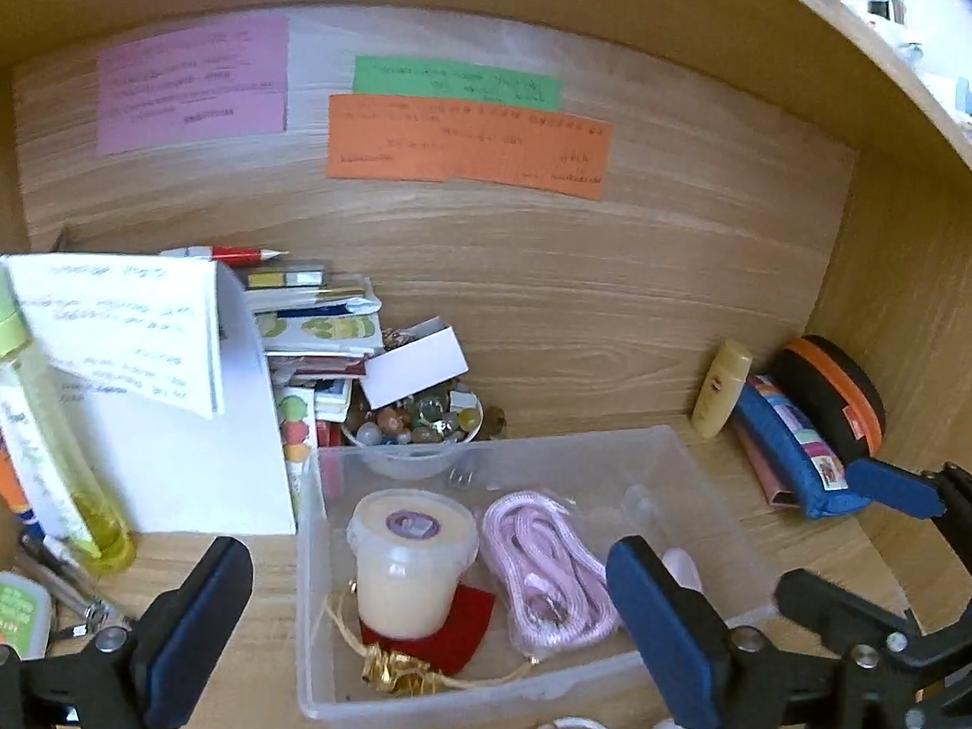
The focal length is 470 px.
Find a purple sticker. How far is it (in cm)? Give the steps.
Location: (407, 524)
Edge pixels: (386, 520), (439, 531)
Apparent size = sqrt((439 - 386)^2 + (531 - 520)^2) = 54 px
Physical size: about 2.8 cm
Distance = focal length * physical size / apparent size = 470 * 2.8 / 54 = 24.4 cm
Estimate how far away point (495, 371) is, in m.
0.406
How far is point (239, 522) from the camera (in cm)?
30.2
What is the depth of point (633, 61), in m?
0.253
